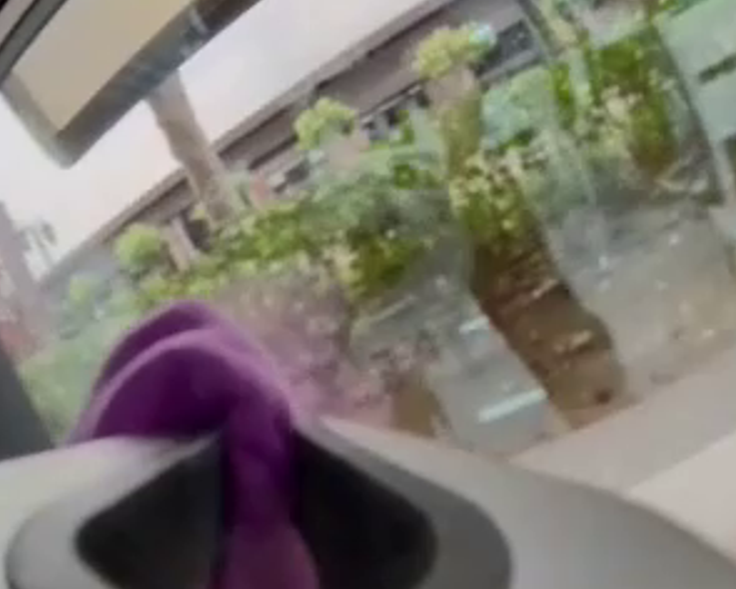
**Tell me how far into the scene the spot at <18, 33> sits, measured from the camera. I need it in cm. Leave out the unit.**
10.5

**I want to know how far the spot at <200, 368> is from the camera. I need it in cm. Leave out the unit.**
9.9

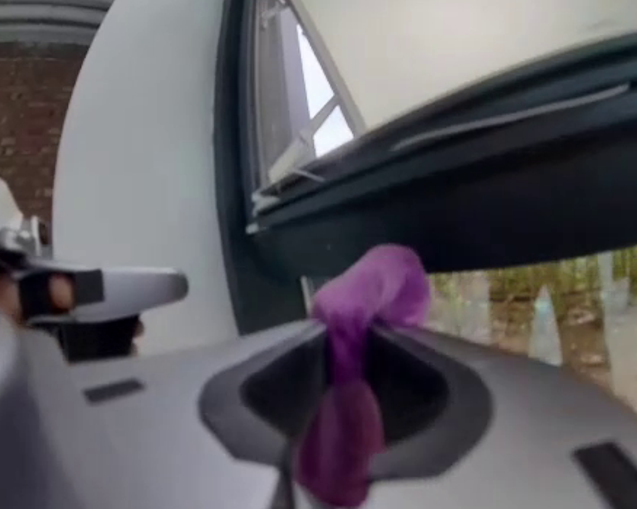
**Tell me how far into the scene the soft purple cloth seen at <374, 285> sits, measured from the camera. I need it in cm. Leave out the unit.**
10.8

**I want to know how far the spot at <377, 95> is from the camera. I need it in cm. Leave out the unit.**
41.8

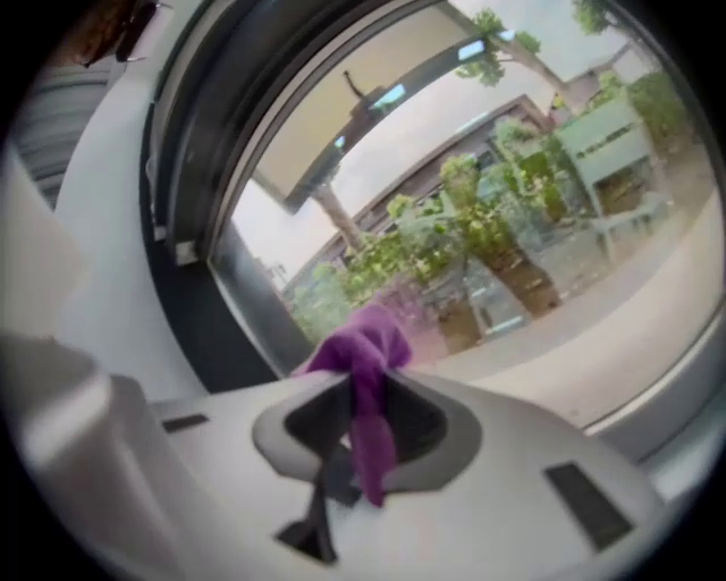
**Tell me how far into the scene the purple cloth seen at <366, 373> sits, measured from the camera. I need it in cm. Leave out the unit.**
9.8

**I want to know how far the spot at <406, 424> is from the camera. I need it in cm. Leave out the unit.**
7.8

